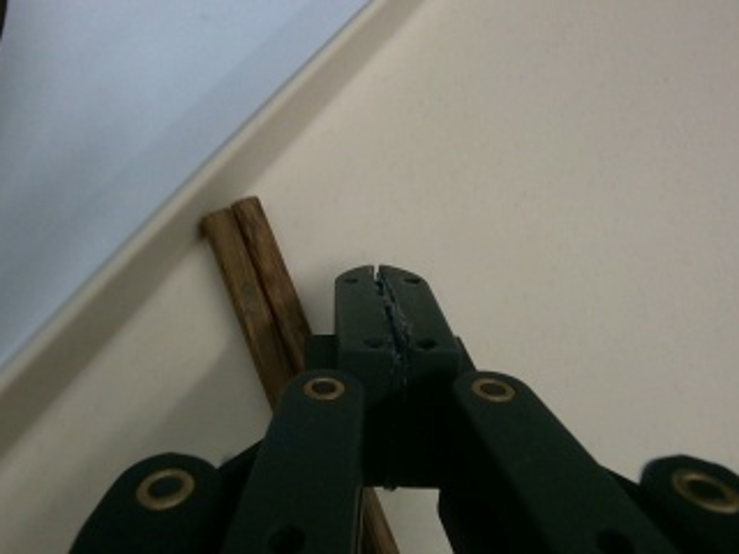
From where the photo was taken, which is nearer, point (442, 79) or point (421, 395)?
point (421, 395)

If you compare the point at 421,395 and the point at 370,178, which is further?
the point at 370,178

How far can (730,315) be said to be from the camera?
0.15 metres

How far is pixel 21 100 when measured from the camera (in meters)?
0.11

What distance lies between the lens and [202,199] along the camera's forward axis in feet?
0.35

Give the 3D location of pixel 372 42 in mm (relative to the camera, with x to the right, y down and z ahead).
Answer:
(1, -67, 143)

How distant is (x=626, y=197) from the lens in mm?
153

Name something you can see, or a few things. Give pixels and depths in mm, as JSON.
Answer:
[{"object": "tray", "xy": [594, 174], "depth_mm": 153}, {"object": "chopsticks", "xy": [255, 282], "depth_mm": 107}]

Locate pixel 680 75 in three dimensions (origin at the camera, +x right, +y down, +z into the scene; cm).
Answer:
(10.8, -7.1, 18.2)

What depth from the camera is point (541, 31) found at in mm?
170

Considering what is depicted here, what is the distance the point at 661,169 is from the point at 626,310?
0.05 m

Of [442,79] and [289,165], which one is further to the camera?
[442,79]

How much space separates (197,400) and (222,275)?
27 mm

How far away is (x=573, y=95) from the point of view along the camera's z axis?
0.16 metres

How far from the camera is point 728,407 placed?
0.14m

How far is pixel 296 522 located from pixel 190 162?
0.10 metres

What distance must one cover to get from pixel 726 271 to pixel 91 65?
7.29 inches

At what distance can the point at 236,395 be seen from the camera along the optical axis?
0.10 m
